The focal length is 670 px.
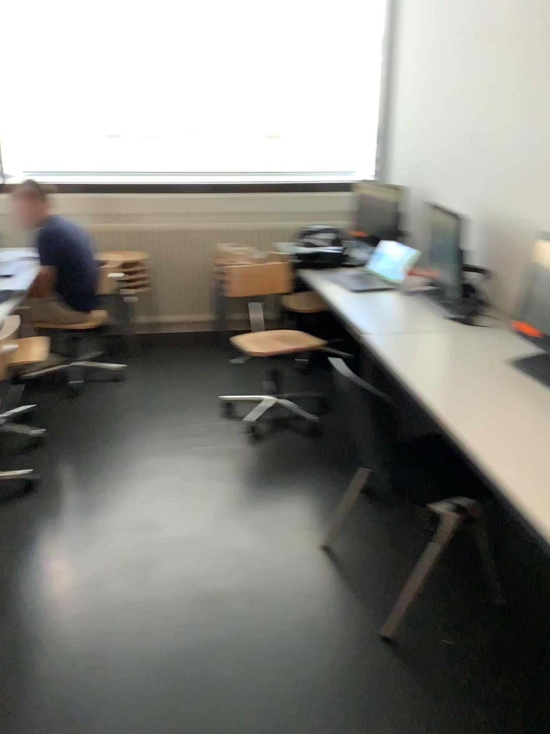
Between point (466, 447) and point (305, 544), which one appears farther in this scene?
point (305, 544)

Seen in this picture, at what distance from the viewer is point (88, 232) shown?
451cm

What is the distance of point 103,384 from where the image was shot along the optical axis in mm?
4053

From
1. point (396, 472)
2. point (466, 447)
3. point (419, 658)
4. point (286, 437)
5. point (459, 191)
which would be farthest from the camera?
point (459, 191)

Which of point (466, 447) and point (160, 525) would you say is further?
point (160, 525)

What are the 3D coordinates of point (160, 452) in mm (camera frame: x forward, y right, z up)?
(3317, -565, -426)

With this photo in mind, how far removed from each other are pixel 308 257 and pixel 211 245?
3.03ft

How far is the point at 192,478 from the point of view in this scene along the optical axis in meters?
3.10

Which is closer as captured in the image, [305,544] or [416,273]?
[305,544]

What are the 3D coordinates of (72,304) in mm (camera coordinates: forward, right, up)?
(3992, -1208, 370)

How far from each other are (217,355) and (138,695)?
2942 millimetres

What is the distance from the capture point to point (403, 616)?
7.35ft

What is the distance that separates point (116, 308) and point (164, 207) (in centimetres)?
87

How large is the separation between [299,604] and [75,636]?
2.42ft

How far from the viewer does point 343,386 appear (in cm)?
407

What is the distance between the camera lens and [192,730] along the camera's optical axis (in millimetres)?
1839

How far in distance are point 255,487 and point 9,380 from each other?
1.16m

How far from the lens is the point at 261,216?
4.98 meters

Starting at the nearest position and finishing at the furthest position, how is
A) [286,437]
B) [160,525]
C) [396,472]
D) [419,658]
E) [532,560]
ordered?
[419,658] → [532,560] → [160,525] → [396,472] → [286,437]

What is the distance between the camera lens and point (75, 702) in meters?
1.92

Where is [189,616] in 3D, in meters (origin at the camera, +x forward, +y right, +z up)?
(2.24, -0.29, -0.83)

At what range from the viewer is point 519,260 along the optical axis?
317 cm

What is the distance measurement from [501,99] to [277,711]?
9.69 ft
